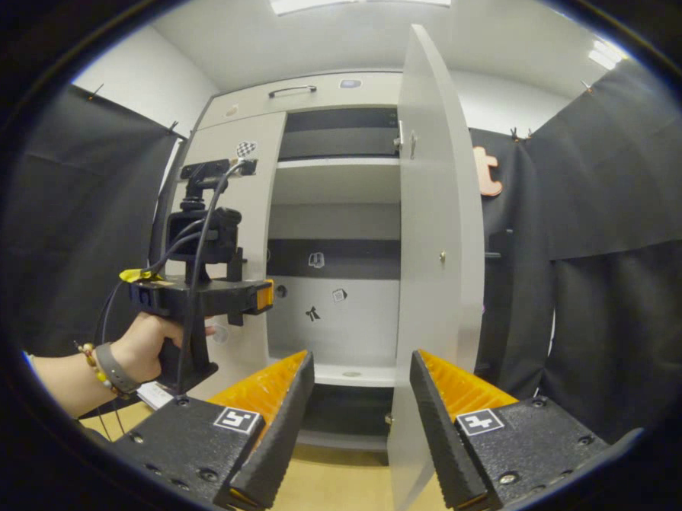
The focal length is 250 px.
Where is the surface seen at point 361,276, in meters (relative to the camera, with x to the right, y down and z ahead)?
(0.058, 0.069, 0.693)

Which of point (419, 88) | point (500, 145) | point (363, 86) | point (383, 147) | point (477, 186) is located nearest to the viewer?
point (477, 186)

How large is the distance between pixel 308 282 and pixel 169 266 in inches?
16.05

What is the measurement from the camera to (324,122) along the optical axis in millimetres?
474

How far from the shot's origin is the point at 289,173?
458mm

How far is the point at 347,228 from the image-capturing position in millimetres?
697

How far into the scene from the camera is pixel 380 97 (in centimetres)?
39.5

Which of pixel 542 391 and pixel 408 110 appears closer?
pixel 408 110

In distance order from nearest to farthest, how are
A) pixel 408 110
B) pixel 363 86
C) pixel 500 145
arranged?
1. pixel 408 110
2. pixel 363 86
3. pixel 500 145

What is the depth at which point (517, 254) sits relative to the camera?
0.79 meters

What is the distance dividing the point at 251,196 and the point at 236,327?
267 mm

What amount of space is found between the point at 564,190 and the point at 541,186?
5.98 inches

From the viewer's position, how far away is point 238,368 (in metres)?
0.40

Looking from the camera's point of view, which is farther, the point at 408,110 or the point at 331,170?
the point at 331,170

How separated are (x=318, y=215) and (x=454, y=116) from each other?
0.60m

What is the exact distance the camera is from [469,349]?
11.9 cm

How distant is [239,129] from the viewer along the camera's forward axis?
0.44 m

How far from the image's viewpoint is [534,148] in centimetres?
77.9

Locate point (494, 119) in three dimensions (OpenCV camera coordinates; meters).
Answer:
(0.751, -0.794, 0.873)

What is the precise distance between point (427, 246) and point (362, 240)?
1.570ft

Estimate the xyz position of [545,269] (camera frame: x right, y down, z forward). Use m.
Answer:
(0.847, 0.060, 0.752)

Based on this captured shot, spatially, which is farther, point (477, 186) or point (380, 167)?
point (380, 167)

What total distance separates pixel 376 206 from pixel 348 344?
470 millimetres
